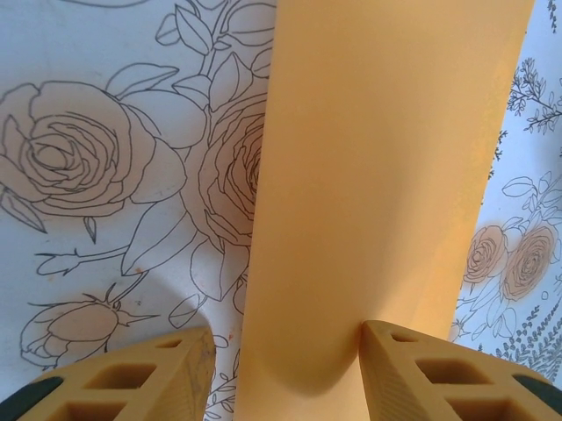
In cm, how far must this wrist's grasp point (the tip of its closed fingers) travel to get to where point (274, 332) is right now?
0.3

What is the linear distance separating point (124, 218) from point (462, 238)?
0.12m

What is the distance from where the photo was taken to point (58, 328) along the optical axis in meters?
0.07

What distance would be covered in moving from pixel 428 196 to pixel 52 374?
106mm

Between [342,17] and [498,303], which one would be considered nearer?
[342,17]

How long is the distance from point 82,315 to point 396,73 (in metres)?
0.09

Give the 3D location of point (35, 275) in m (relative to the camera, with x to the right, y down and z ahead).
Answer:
(-0.049, 0.013, 0.069)

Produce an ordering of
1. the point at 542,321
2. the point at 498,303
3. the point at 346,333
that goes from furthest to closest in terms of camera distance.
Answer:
the point at 542,321
the point at 498,303
the point at 346,333

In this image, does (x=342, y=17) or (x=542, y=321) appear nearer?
(x=342, y=17)

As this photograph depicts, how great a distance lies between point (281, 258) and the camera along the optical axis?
88 mm

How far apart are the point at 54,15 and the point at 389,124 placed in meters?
0.07

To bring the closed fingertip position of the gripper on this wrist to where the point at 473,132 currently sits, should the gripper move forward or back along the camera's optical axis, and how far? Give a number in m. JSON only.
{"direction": "forward", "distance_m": 0.018}

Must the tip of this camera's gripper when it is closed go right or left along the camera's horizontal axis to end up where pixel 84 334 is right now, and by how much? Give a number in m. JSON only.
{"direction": "left", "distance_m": 0.045}

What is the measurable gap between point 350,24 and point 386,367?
2.92 inches

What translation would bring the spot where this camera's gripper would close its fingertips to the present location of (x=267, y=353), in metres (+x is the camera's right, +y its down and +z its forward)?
(-0.005, 0.005, 0.003)

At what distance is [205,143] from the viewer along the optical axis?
0.08 meters

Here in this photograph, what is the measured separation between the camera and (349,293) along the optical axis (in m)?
0.10

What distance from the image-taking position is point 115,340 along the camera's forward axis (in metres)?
0.08

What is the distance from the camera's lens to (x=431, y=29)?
8.8 cm

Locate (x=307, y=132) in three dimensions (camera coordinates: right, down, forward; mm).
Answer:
(7, -18, 80)

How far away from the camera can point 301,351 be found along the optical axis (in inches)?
3.82

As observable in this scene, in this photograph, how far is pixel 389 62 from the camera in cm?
8.3

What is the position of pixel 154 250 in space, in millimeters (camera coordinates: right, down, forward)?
(-28, 9, 78)

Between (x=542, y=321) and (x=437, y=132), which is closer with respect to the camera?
(x=437, y=132)

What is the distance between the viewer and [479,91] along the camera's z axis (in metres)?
0.11

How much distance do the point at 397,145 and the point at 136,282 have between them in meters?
0.07

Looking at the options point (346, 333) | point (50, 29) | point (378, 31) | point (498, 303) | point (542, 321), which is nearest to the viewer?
point (50, 29)
